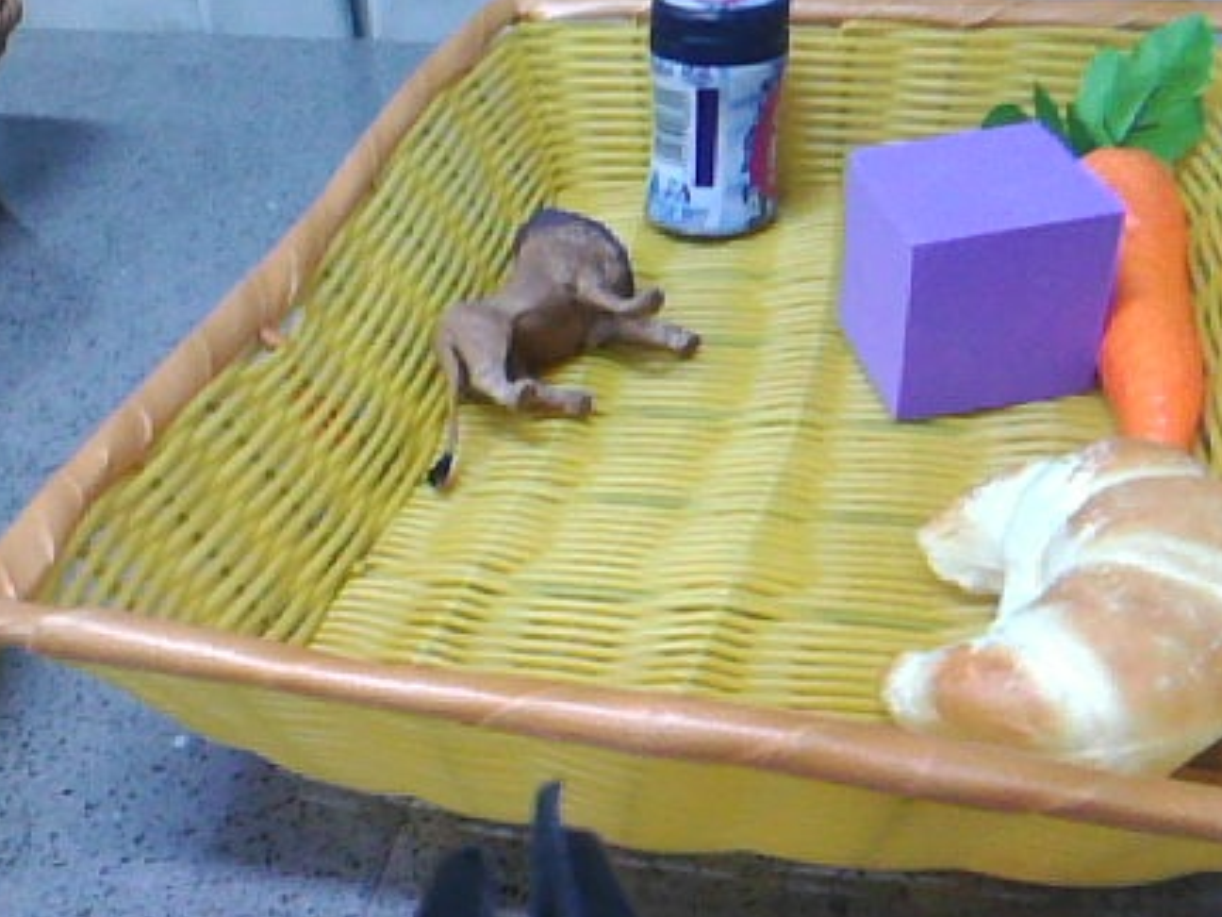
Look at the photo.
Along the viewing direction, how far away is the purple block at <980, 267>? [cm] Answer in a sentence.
From the lens, the purple block at <980, 267> is about 38.1 centimetres away.
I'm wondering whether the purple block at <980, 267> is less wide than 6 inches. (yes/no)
Yes.
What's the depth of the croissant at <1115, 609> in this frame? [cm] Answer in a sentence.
Relative to the camera, the croissant at <1115, 609> sits at a depth of 27.1 centimetres.
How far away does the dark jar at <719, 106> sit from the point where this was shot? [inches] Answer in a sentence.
Looking through the camera, the dark jar at <719, 106> is about 18.5 inches away.
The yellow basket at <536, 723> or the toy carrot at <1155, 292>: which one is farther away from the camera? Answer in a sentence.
Looking at the yellow basket at <536, 723> and the toy carrot at <1155, 292>, the one further back is the toy carrot.
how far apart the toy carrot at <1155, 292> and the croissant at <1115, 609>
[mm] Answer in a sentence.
The toy carrot at <1155, 292> and the croissant at <1115, 609> sit about 174 millimetres from each other.
